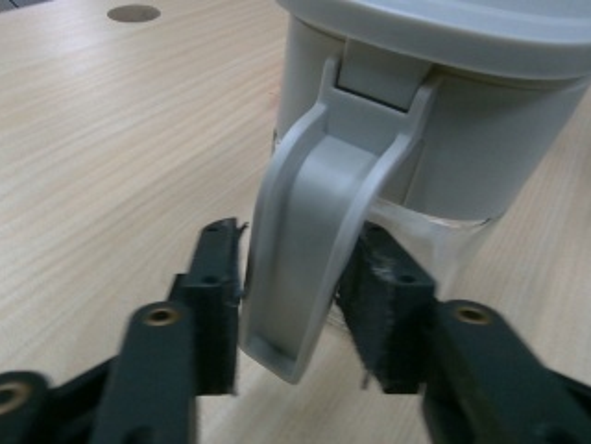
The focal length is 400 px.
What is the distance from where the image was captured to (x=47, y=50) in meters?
0.285

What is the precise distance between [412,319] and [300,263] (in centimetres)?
2.3

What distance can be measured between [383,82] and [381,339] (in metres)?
0.050

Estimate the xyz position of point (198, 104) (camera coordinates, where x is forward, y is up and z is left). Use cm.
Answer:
(25.2, 7.5, 6.3)

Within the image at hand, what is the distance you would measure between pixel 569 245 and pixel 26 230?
0.249m

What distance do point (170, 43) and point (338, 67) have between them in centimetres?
29.2

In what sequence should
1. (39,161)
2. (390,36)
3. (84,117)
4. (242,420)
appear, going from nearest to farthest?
1. (390,36)
2. (242,420)
3. (39,161)
4. (84,117)

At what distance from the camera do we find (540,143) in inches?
3.22

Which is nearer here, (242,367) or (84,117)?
(242,367)

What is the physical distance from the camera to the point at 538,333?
161 mm

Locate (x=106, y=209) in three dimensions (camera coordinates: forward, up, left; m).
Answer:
(0.177, 0.006, 0.087)

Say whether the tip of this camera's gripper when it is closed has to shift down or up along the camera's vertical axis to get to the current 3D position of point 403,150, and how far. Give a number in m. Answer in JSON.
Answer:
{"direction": "up", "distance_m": 0.018}

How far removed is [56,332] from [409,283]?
127 millimetres

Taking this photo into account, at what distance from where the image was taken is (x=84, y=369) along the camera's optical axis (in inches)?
5.04

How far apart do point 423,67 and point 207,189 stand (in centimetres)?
13.5

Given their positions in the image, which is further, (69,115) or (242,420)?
(69,115)

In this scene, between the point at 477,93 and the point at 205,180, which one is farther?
the point at 205,180

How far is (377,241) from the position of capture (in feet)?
0.297

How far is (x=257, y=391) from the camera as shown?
130mm

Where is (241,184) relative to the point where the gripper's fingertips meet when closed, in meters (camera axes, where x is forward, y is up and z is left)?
(0.087, 0.025, 0.027)

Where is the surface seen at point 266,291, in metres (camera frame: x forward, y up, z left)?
(0.086, -0.015, 0.006)

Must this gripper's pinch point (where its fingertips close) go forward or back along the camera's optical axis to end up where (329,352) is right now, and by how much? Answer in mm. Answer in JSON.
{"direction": "forward", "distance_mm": 31}

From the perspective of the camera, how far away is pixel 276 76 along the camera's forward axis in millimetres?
294

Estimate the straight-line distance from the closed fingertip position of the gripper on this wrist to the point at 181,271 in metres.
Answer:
0.068

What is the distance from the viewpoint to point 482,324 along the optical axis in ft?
0.227

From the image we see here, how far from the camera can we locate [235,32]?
1.148ft

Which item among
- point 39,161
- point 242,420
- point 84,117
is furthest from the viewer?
point 84,117
